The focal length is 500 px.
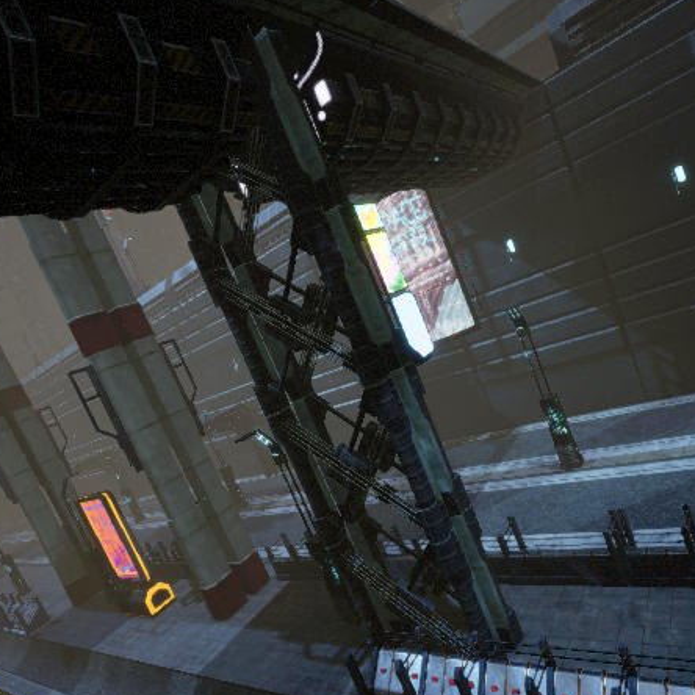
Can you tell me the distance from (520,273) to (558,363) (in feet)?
12.8

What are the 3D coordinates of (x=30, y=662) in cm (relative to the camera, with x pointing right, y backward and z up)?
(-1317, -1981, -1312)

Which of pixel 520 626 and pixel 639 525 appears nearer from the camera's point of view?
pixel 520 626

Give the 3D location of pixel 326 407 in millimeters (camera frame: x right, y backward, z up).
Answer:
(-450, -10570, -1315)

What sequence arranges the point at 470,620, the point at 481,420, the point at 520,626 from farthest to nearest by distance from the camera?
the point at 481,420 → the point at 520,626 → the point at 470,620

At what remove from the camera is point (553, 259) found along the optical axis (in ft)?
63.0

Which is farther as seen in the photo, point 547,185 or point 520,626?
point 547,185

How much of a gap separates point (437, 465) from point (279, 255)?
19.1 m

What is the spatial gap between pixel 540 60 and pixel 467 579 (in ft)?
96.3

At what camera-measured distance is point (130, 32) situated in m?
5.80

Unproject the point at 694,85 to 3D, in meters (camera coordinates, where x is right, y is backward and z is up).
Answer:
(10.36, -15.63, 7.75)

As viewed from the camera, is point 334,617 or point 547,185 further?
point 547,185

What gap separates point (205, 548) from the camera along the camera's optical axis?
15.2 m

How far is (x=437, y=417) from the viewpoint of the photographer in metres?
23.9

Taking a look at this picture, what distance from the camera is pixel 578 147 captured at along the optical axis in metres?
17.7

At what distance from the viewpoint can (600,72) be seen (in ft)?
55.2

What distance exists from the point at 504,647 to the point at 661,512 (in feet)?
17.8

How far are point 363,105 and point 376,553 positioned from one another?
9176 millimetres

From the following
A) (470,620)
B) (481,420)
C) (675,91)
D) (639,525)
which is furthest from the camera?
(481,420)

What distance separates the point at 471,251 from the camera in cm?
2084

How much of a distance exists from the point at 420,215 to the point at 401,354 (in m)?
13.7

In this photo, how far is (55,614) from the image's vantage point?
22.1m

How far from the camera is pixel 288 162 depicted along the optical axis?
8.18 metres
